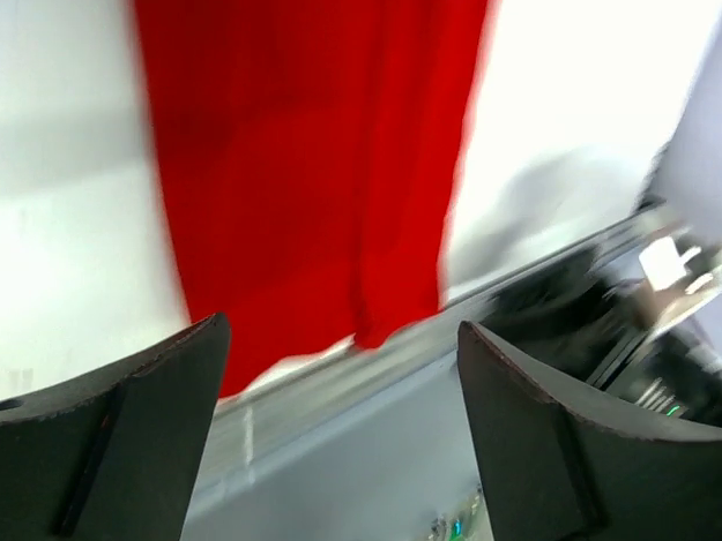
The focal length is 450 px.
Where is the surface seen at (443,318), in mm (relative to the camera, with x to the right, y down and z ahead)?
(81, 48, 447)

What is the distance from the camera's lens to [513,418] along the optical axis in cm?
9.5

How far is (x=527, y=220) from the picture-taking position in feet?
1.516

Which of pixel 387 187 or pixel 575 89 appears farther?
pixel 575 89

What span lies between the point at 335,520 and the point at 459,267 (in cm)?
33.3

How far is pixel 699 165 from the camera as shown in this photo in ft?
2.081

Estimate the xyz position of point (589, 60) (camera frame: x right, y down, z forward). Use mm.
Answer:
(199, -183, 392)

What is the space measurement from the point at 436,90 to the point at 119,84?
18.2cm

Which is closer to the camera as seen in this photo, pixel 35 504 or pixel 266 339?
pixel 35 504

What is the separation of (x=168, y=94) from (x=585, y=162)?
0.429 metres

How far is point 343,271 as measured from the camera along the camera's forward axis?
318mm

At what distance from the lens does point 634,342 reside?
0.297 m

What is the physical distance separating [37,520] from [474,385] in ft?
0.334

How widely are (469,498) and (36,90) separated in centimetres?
89.8

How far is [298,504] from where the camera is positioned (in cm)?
44.9

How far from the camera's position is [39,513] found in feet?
0.216

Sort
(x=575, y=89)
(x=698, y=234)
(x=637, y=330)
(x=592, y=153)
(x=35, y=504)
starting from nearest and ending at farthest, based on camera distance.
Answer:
(x=35, y=504)
(x=637, y=330)
(x=575, y=89)
(x=592, y=153)
(x=698, y=234)

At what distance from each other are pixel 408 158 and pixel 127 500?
0.849 ft

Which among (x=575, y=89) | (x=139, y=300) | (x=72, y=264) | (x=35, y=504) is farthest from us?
(x=575, y=89)

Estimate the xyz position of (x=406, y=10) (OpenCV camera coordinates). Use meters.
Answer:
(0.024, -0.141, 0.244)

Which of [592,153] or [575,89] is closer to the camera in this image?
[575,89]

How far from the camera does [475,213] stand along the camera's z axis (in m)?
0.397

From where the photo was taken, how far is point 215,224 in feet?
0.795
